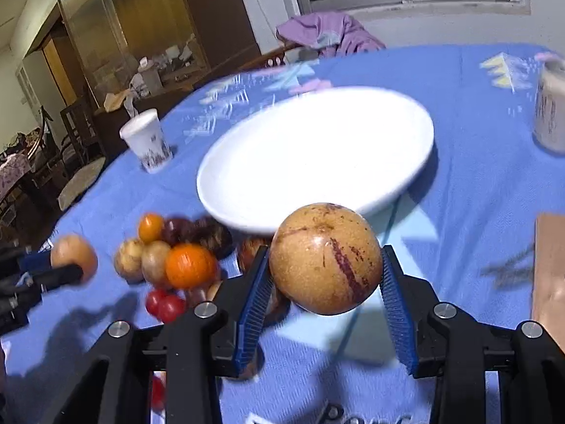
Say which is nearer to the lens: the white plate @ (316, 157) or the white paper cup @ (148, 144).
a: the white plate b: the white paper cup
a
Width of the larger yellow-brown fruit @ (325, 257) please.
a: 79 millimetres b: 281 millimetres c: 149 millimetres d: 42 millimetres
d
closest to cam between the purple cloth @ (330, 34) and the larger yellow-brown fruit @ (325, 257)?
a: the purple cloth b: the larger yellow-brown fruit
b
